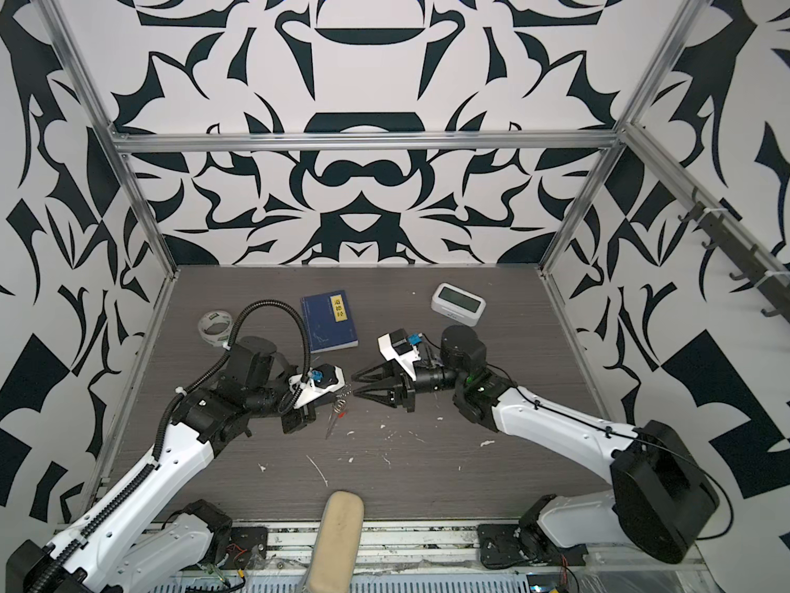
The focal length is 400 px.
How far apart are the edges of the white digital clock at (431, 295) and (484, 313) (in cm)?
14.6
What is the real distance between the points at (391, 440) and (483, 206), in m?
0.69
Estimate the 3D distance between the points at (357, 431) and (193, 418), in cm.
45.9
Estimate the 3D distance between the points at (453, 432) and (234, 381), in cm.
55.8
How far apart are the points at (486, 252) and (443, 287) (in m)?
0.23
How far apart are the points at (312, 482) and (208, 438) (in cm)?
40.7
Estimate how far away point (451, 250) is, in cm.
123.7
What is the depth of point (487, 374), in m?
0.68
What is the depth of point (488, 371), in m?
0.67
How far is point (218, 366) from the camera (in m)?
0.59
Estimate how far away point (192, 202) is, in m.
1.09
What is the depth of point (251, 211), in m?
1.12
